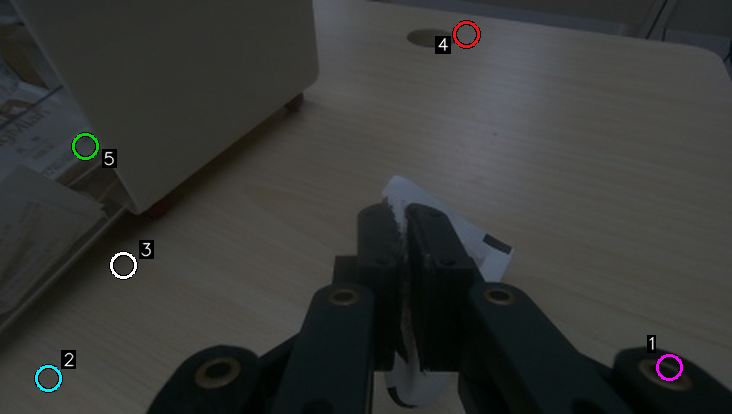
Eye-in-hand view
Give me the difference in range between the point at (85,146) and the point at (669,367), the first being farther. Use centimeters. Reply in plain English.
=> 10.3 cm behind.
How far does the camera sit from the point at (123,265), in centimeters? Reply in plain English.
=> Approximately 17.9 cm.
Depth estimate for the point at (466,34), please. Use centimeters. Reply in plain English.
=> 38.1 cm or so.
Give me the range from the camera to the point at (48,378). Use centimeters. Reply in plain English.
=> The depth is 14.2 cm.
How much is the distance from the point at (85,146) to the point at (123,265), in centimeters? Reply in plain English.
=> My estimate is 5.8 cm.
